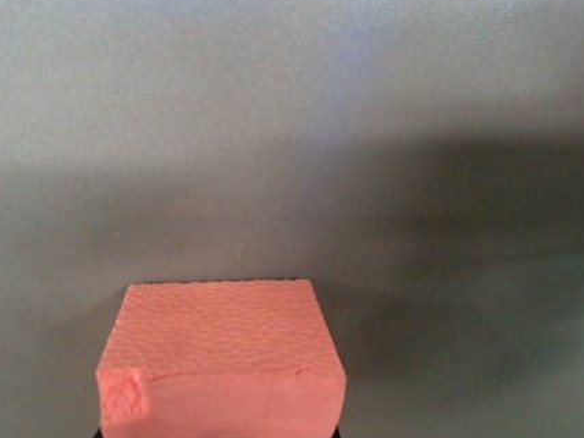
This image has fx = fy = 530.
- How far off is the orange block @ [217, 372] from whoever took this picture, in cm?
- 11.7cm
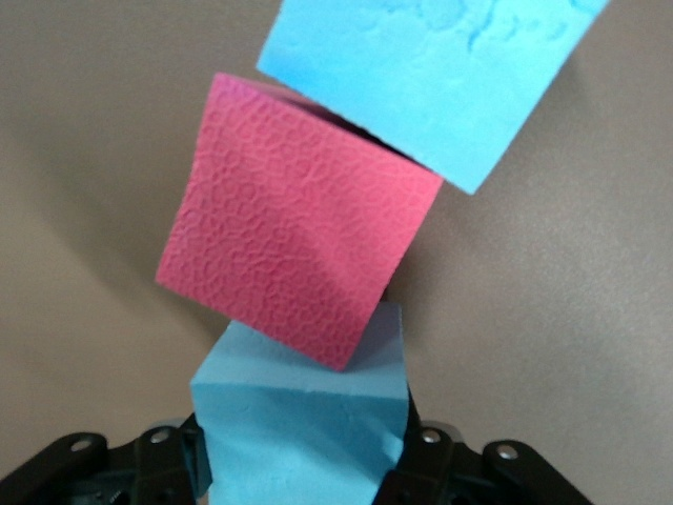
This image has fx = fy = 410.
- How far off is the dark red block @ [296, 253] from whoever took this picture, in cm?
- 10.4cm
